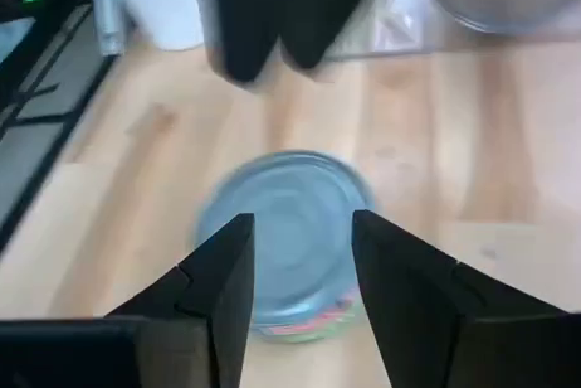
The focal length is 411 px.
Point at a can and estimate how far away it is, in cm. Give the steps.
Position in the image: (279, 243)
Edge pixels: (262, 334), (297, 151)
Apparent size = √((297 − 262)² + (334 − 151)²) = 186 px
Actual size ≈ 8.6 cm
Depth = focal length × actual size / apparent size = 411 × 8.6 / 186 = 19.0 cm
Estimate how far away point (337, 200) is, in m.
0.189
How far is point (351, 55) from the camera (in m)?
0.281
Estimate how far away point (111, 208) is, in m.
0.271
